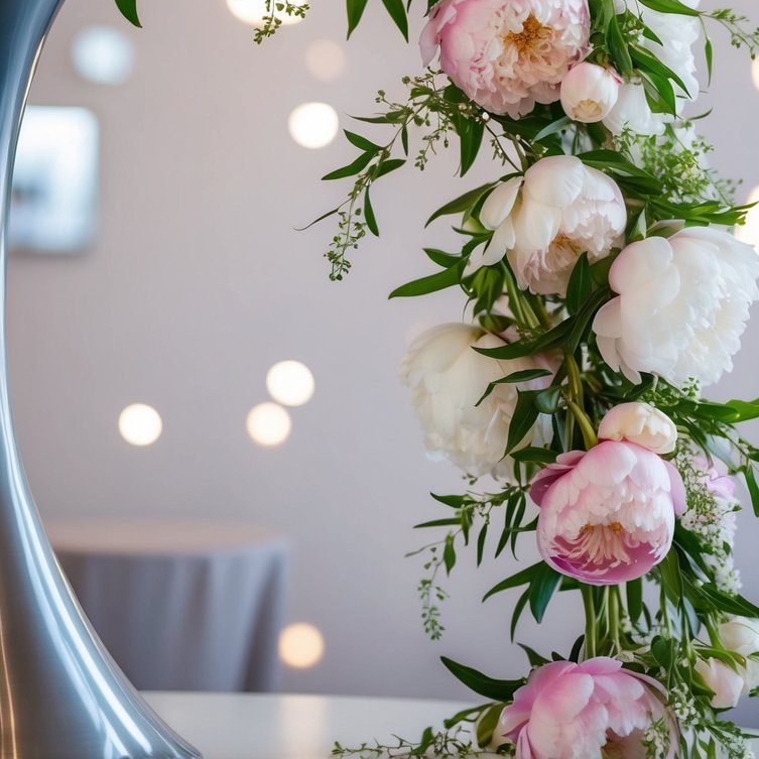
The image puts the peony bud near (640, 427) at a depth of 1.17 m.
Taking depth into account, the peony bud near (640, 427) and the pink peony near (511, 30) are 0.28 m apart.
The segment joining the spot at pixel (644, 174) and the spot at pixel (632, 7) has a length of 0.13 m.
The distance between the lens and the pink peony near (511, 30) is 1.20 m.
